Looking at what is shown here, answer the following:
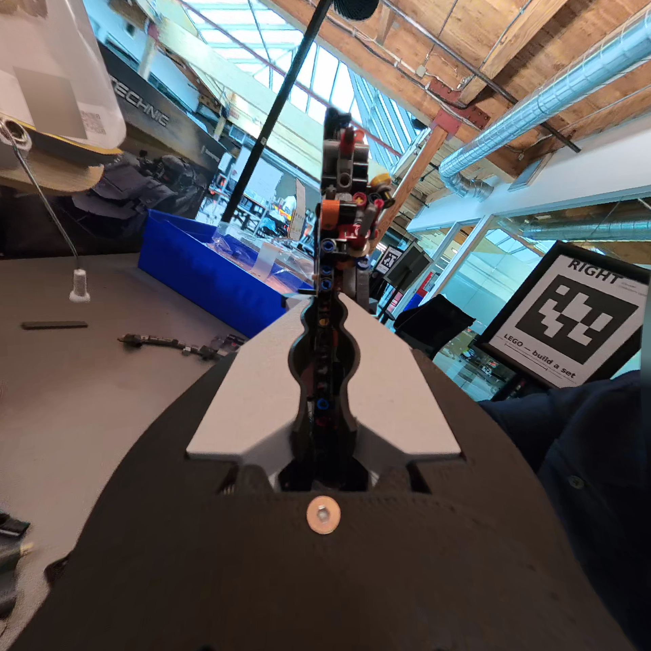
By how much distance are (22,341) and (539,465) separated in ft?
1.955

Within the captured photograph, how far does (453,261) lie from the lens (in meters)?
4.145

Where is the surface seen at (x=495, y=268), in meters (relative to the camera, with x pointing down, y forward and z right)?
(-0.773, 3.715, 2.308)

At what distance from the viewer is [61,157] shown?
174 millimetres

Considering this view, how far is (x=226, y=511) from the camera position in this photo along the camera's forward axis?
5.0cm

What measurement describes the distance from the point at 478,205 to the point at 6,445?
548.5 centimetres

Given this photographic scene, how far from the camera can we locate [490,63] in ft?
9.058

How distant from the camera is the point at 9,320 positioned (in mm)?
254

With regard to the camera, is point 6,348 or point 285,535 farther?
point 6,348

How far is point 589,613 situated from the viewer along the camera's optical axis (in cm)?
4.2

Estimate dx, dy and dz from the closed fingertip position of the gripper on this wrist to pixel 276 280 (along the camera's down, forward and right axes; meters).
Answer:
(-0.087, 0.475, -0.113)

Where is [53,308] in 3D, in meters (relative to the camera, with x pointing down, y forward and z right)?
(-0.018, 0.295, -0.294)

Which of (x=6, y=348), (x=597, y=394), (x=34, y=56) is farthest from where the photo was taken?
(x=597, y=394)

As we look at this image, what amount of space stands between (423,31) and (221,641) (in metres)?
4.125

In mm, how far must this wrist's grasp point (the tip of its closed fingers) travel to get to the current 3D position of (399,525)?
116

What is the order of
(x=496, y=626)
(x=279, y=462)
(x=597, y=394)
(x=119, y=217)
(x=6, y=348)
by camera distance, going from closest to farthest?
(x=496, y=626), (x=279, y=462), (x=6, y=348), (x=597, y=394), (x=119, y=217)

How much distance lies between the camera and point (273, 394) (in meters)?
0.078

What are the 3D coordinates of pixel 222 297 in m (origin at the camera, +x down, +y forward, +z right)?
(-0.047, 0.466, -0.175)

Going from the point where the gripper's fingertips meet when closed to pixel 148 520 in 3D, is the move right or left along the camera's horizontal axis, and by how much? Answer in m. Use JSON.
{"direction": "left", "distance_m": 0.034}

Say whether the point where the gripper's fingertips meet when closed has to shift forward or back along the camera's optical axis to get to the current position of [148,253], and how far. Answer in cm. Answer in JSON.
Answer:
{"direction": "forward", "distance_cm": 31.7}

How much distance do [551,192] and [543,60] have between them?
1.245 metres

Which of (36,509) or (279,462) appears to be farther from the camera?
(36,509)

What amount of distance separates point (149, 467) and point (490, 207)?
16.729ft

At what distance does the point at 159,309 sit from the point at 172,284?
0.089 m

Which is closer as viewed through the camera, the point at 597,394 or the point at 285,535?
the point at 285,535

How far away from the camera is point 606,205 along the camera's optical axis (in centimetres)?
289.3

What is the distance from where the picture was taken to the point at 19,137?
13.8 centimetres
